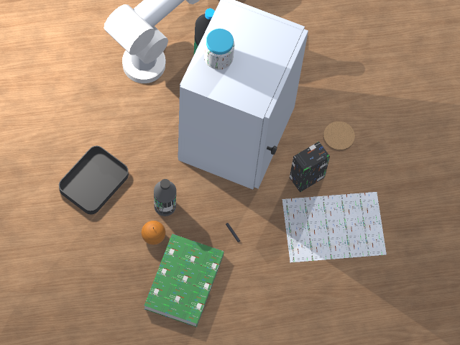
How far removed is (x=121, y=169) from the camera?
4.695 m

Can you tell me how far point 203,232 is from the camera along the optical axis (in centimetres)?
462.4

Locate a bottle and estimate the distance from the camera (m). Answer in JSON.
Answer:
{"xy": [164, 198], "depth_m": 4.524}

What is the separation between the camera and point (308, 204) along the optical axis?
4677mm

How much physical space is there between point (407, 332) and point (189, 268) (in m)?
0.681

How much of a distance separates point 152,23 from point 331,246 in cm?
87.3

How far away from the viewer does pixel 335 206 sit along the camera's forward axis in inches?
184.16

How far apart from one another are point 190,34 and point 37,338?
44.30 inches

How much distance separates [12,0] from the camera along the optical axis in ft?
16.166

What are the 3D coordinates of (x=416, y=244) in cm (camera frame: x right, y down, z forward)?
(57.2, 21.9, 463.8)

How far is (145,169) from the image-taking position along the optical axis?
15.427 feet

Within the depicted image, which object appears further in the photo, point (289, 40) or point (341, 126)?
point (341, 126)

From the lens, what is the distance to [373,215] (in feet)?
15.322

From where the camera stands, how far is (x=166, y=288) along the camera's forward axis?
14.796ft

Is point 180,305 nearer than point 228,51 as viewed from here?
No

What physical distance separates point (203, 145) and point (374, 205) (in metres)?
0.573

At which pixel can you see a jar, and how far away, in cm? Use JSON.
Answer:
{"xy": [219, 49], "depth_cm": 420.4}

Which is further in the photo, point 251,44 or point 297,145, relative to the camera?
point 297,145

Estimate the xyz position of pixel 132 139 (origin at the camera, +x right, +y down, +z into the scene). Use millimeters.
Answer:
(-305, -103, 4741)
